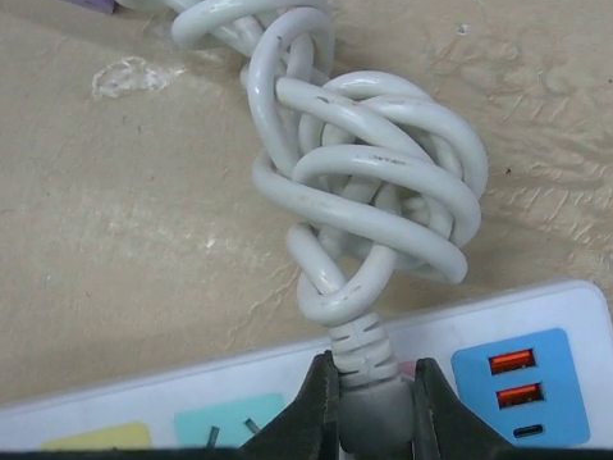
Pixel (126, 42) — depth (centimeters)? 21.4cm
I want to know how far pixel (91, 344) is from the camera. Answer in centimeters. 20.7cm
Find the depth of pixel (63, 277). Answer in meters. 0.211m
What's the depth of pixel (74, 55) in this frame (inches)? 8.5in
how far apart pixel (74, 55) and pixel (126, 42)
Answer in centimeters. 1.9cm
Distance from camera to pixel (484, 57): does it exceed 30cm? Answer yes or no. No
